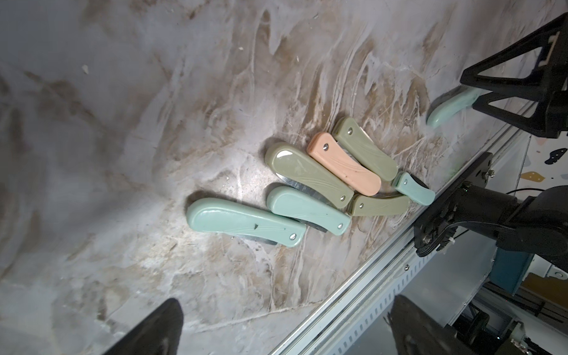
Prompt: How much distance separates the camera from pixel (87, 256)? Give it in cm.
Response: 11.7

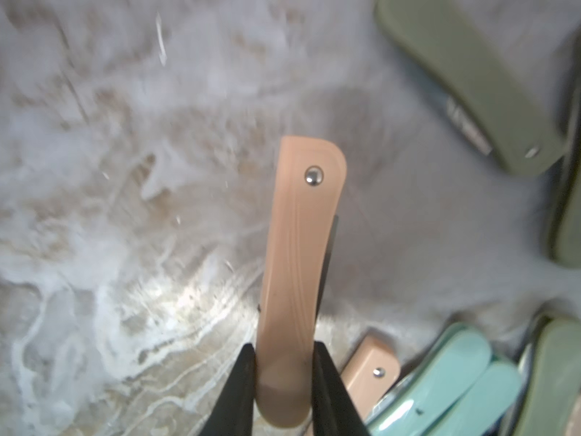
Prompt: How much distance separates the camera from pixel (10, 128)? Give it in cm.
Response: 11.4

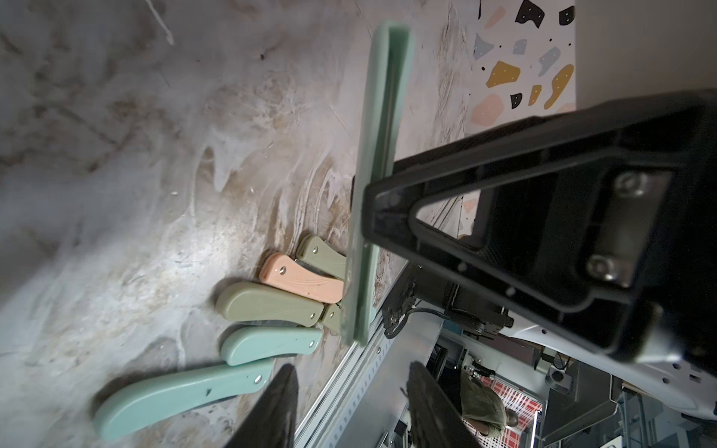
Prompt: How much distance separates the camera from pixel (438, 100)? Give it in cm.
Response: 35.4

